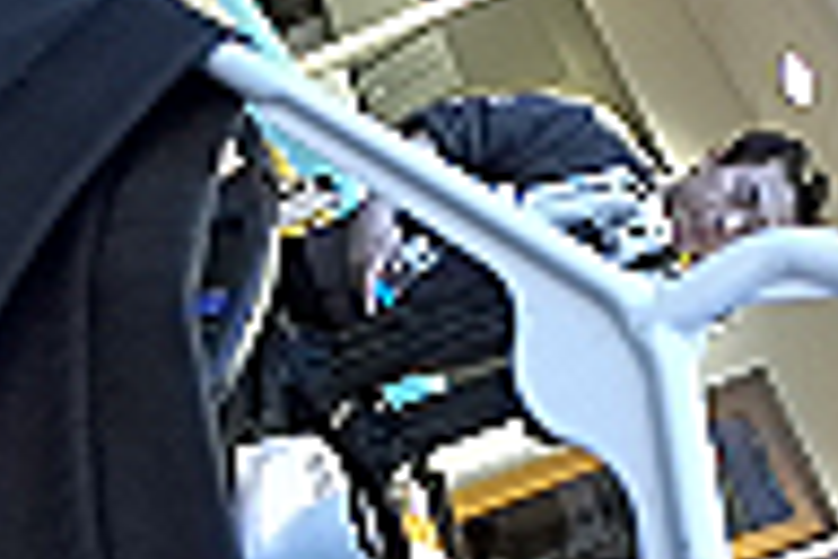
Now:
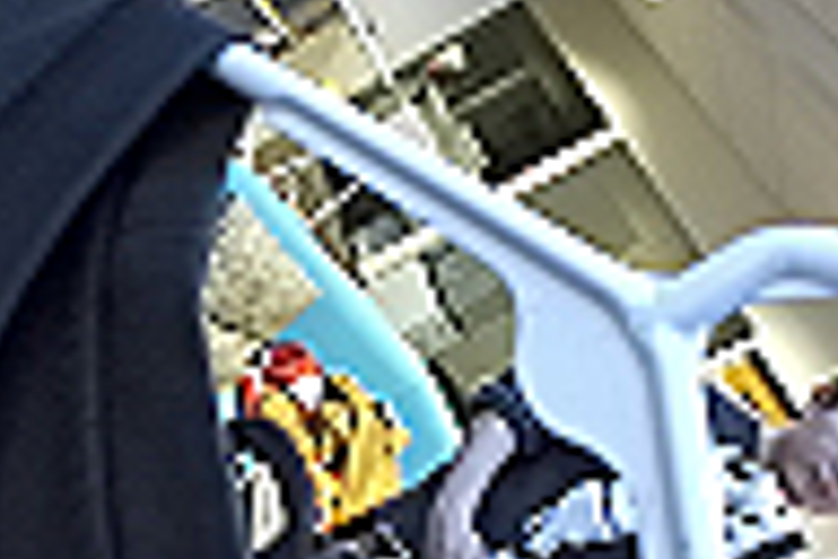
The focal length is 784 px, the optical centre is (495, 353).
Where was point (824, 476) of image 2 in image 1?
[706, 222]
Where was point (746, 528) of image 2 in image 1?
[631, 244]
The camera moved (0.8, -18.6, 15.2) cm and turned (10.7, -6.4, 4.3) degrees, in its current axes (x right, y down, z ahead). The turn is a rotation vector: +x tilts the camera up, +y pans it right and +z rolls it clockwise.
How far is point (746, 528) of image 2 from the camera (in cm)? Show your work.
Same point in image 1: (631, 244)
Lens distortion: small
Without the rotation = (631, 244) rotated by (-10.7, 6.4, -4.3) degrees = (718, 377)
Parallax in y = 377 − 528 = -151 px
Pixels from centre = 377 − 353 = 24 px
Depth = (focal length × move down − pixels from centre × move ahead) / parallax = (784 × (-18.6) − 24 × 15.2) / (-151) = (-14582.4 − 364.8) / (-151) = -14947.2 / (-151) = 99.0 cm
